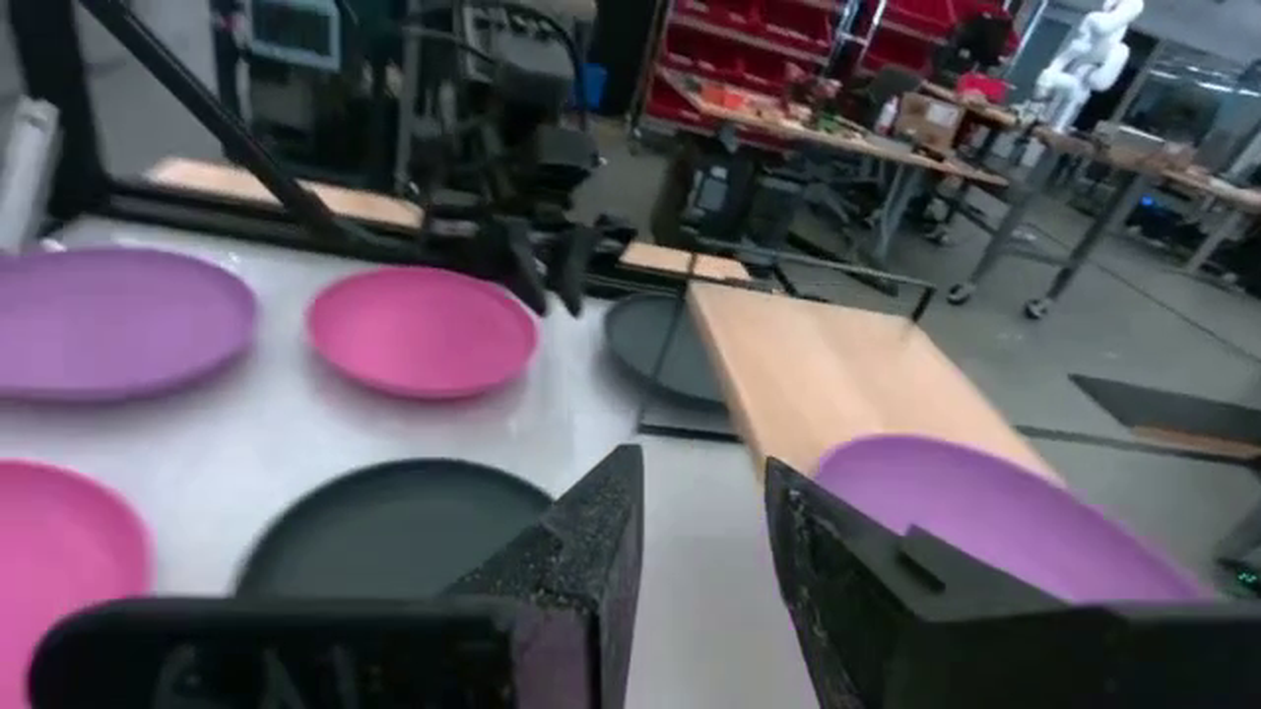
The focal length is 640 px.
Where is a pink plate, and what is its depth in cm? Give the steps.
Location: (422, 331)
Opposite edges: (310, 333), (536, 333)
Size in the image = 536 - 310 = 226 px
Physical size ≈ 18.3 cm
Distance = focal length · physical size / size in the image = 640 · 18.3 / 226 = 51.8 cm
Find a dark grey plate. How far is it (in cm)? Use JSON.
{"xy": [408, 520], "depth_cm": 39.5}
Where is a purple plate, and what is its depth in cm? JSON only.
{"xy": [917, 481], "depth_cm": 31.3}
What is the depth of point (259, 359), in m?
0.485
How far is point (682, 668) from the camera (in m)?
0.365
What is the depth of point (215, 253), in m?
0.586
